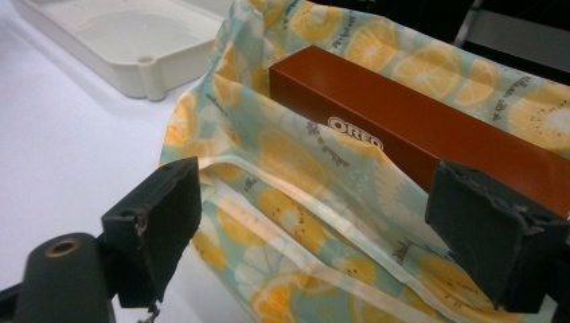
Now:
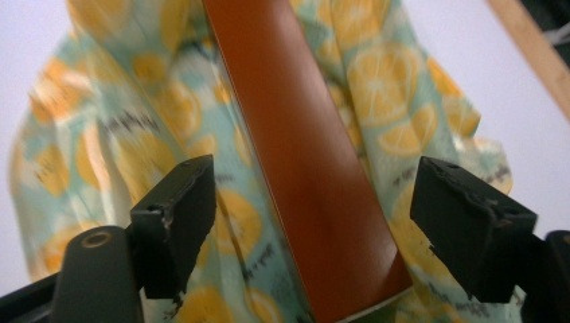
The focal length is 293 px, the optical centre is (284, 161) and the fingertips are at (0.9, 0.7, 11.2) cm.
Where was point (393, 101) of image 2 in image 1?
[445, 76]
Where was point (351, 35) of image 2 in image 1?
[377, 63]
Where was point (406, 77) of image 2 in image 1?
[445, 57]
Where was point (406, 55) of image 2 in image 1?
[434, 47]
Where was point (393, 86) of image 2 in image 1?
[436, 69]
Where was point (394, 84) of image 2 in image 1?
[436, 67]
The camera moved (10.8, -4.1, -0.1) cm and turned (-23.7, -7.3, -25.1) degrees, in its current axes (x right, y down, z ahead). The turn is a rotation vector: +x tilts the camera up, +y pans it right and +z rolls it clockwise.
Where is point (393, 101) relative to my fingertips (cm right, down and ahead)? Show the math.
Same point in image 1: (445, 76)
Lens distortion: small
Without the rotation = (445, 76) rotated by (23.7, 7.3, 25.1) degrees = (593, 24)
Parallax in x = 593 - 393 = 200 px
Pixels from centre = 593 - 284 = 309 px
Depth = (focal length * move right - pixels from centre * move ahead) / parallax = (293 * 10.8 - 309 * (-0.1)) / 200 = (3164.4 - (-30.9)) / 200 = 3195.3 / 200 = 16.0 cm
Right of the camera = (x - centre x) * depth / focal length = (393 - 284) * 16.0 / 293 = 6.0 cm
Down from the camera = (y - centre y) * depth / focal length = (101 - 161) * 16.0 / 293 = -3.3 cm
Offset = (right, down, depth) - fingertips = (6.0, -3.3, 16.0) - (0.9, 0.7, 11.2) = (5.1, -4.0, 4.8) cm
Is that point where the fingertips would close? no
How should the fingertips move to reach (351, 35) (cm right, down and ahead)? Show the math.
Same point in image 1: (377, 63)
Lens distortion: small
Without the rotation = (377, 63) rotated by (23.7, 7.3, 25.1) degrees = (524, -31)
Parallax in x = 524 - 351 = 173 px
Pixels from centre = 524 - 284 = 240 px
Depth = (focal length * move right - pixels from centre * move ahead) / parallax = (293 * 10.8 - 240 * (-0.1)) / 173 = (3164.4 - (-24)) / 173 = 3188.4 / 173 = 18.4 cm
Right of the camera = (x - centre x) * depth / focal length = (351 - 284) * 18.4 / 293 = 4.2 cm
Down from the camera = (y - centre y) * depth / focal length = (35 - 161) * 18.4 / 293 = -7.9 cm
Offset = (right, down, depth) - fingertips = (4.2, -7.9, 18.4) - (0.9, 0.7, 11.2) = (3.3, -8.6, 7.2) cm
Is that point where the fingertips would close? no
